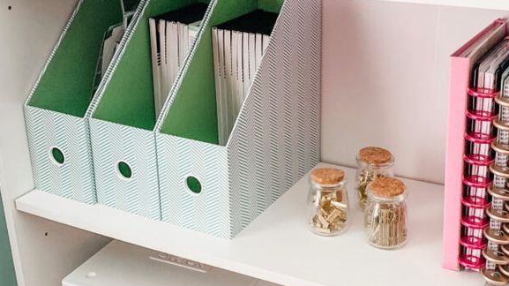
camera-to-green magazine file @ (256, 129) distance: 4 ft
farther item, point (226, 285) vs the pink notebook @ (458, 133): point (226, 285)
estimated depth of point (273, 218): 4 ft
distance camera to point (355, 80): 4 ft
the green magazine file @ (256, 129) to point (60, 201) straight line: 1 ft
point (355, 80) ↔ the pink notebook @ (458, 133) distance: 1 ft
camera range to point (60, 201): 4 ft
